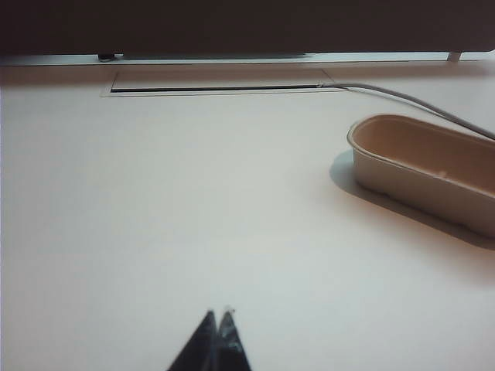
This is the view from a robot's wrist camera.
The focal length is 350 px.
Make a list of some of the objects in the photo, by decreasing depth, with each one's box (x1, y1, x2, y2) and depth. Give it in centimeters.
1. gray cable: [319, 83, 495, 140]; 52.3 cm
2. beige oval container: [347, 115, 495, 237]; 38.3 cm

